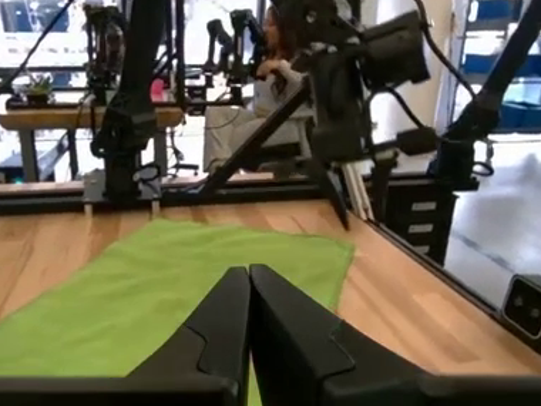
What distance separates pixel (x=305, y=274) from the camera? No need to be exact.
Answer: It's roughly 21 inches from the lens.
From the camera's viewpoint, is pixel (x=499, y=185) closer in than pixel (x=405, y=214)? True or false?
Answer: false
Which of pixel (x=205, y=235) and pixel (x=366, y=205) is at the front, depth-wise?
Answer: pixel (x=205, y=235)
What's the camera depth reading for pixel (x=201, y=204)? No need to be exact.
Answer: That's 30 inches.
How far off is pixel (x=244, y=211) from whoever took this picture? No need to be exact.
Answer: I'd say 29 inches.
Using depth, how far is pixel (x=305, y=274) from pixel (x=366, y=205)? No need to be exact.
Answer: Estimated: 9 inches.
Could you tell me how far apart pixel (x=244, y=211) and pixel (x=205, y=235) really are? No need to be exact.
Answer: It comes to 5 inches.
